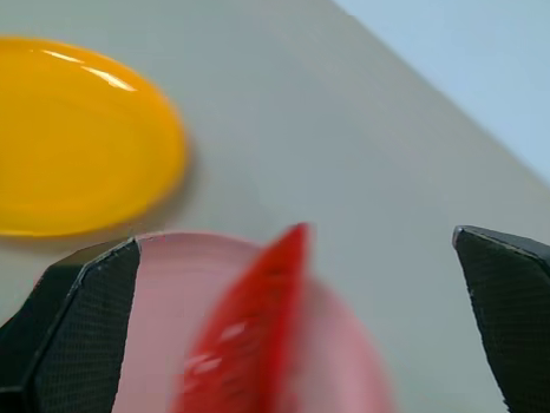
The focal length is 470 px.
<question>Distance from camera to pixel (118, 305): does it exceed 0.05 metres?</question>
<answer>Yes.</answer>
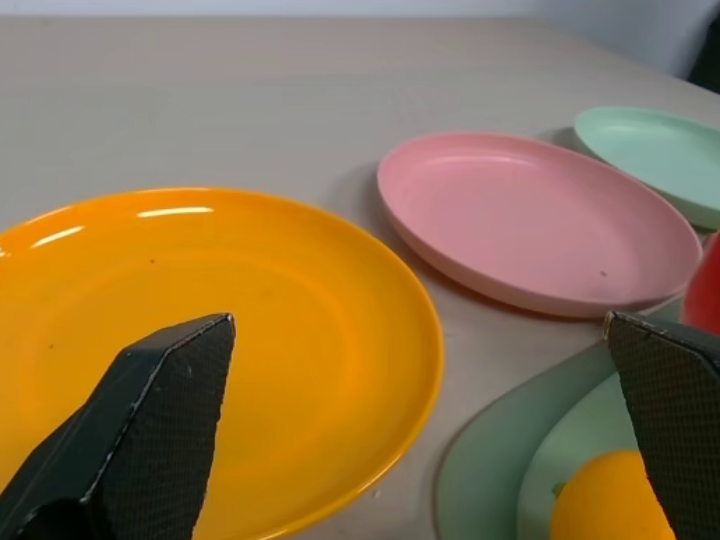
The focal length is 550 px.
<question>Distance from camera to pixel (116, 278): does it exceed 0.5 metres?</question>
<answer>No.</answer>
